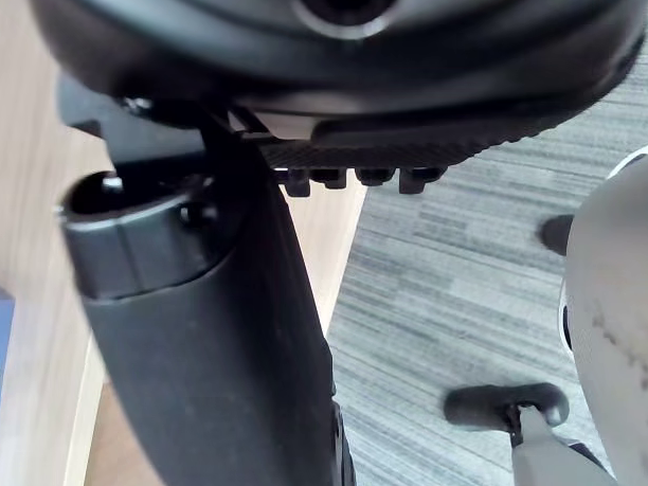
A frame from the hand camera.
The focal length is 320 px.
Which sits further from the lens, point [462, 401] or point [201, 461]? point [462, 401]
Which is at a greater distance from the camera, point [24, 475] or point [461, 31]? point [24, 475]
What depth does the camera see point [23, 259] at, in mm? Digits only. 322
Which of point [43, 321] and point [466, 234] is at the greater distance from the camera? point [466, 234]
